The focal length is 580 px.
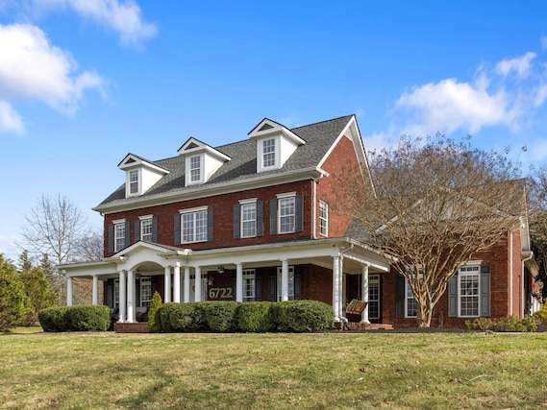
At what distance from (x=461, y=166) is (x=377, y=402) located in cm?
1155

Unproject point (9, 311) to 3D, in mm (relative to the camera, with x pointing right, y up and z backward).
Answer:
(-13165, -5314, -28781)

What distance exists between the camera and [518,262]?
24.3m

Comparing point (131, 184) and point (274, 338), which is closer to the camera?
point (274, 338)

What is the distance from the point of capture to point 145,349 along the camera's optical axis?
559 inches

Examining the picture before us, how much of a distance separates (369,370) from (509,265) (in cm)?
1379

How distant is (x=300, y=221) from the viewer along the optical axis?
22.8m

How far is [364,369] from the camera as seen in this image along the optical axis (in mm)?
9983

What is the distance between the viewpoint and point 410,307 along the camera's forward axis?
23093mm

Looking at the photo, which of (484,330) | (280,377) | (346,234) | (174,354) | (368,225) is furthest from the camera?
(346,234)

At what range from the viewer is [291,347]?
1283cm

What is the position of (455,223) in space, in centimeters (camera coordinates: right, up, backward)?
(587, -59, -1858)

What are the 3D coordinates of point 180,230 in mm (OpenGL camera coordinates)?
(-4305, -1198, -26635)

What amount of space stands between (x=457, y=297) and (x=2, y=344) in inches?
629

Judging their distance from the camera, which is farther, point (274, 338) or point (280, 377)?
point (274, 338)

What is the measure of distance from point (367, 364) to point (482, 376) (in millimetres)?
2041

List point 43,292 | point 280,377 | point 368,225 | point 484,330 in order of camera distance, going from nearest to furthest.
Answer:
point 280,377 < point 484,330 < point 368,225 < point 43,292

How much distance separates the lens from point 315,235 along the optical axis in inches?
892

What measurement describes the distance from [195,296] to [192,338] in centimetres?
763

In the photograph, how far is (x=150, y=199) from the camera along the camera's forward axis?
90.1 ft

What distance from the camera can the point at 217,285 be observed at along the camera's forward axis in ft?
84.4

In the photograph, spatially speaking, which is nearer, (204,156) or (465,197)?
(465,197)

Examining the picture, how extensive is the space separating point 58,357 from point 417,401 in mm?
9438
